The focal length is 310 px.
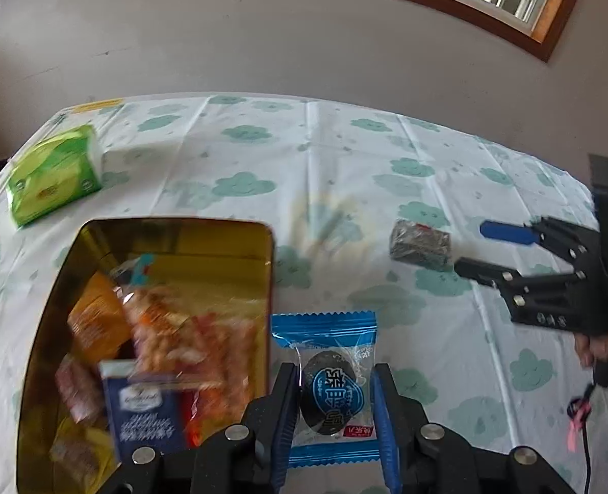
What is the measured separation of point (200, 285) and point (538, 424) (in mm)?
340

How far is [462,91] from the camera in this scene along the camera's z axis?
1033mm

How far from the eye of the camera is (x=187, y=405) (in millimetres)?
172

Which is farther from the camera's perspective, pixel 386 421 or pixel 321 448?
pixel 321 448

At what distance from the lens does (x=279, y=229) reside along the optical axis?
1.025 ft

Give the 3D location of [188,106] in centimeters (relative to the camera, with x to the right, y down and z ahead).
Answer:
(-19.9, -24.3, 47.4)

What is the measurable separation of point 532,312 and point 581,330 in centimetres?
4.3

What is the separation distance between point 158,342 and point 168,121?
0.396m

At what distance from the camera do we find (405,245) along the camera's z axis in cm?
28.7

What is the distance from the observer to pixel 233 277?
0.261 metres

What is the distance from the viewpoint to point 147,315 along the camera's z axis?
0.182m

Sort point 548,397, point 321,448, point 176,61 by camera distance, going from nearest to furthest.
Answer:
point 321,448 < point 548,397 < point 176,61

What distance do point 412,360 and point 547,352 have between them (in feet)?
0.572

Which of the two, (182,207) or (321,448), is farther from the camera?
(182,207)

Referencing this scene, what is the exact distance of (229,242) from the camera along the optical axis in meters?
0.254

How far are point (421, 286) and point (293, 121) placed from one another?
321 millimetres

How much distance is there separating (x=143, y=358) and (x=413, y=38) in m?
1.216

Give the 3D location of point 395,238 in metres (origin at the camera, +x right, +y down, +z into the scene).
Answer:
(0.088, -0.010, 0.297)

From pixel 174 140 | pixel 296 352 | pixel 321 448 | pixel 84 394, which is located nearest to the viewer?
pixel 321 448

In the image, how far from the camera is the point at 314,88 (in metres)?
1.100

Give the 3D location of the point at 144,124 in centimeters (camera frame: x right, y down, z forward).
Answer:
(-25.8, -20.4, 43.4)

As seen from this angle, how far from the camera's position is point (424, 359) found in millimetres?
237

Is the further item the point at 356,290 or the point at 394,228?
the point at 394,228
